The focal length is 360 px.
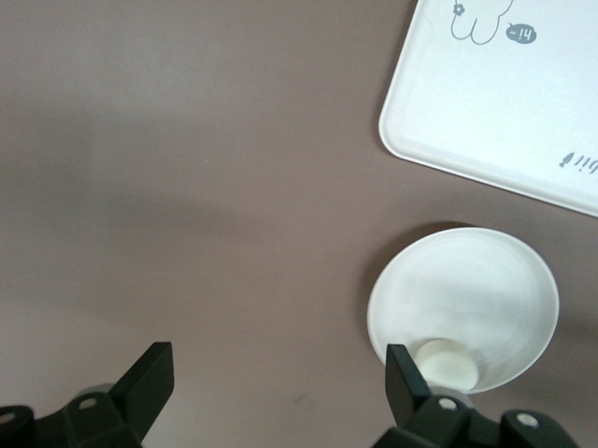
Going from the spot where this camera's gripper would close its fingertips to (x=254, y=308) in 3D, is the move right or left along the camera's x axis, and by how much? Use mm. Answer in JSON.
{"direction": "left", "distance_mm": 46}

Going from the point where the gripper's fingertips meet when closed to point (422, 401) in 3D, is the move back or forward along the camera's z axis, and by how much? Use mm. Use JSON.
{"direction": "back", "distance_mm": 53}

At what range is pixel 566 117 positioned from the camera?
0.348 metres

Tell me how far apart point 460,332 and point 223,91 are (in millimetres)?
375

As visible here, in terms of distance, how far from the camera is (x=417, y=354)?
422 millimetres

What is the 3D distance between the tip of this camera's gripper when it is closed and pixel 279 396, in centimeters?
33.5

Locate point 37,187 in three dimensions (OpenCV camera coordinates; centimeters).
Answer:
(-30.8, -4.8, 41.8)

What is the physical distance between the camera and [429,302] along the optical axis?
16.14 inches

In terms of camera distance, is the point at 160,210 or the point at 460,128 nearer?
the point at 460,128

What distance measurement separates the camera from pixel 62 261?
0.440 m

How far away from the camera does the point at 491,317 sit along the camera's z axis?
408 millimetres

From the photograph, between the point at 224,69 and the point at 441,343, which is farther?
the point at 441,343

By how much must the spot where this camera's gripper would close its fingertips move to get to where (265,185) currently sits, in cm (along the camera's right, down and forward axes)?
(-2.9, -10.9, 23.0)

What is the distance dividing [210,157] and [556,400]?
0.495m

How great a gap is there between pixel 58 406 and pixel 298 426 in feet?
1.096

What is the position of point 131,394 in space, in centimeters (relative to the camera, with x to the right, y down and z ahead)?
(-5.5, 5.4, 11.5)

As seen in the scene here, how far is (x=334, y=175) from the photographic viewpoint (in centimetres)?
38.6

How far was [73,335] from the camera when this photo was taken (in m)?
0.466

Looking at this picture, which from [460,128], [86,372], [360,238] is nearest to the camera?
[460,128]

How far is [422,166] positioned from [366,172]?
58mm

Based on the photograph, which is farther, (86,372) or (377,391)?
(86,372)

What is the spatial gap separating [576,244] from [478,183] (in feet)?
0.410

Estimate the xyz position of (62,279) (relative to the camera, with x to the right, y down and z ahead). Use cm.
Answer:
(-29.8, 6.4, 44.6)

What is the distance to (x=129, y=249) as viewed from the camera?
0.429 meters

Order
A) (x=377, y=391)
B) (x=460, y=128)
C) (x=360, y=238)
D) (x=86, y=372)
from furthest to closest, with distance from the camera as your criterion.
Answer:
(x=86, y=372) → (x=377, y=391) → (x=360, y=238) → (x=460, y=128)

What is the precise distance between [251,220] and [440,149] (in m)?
0.213

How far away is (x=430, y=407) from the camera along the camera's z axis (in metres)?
0.103
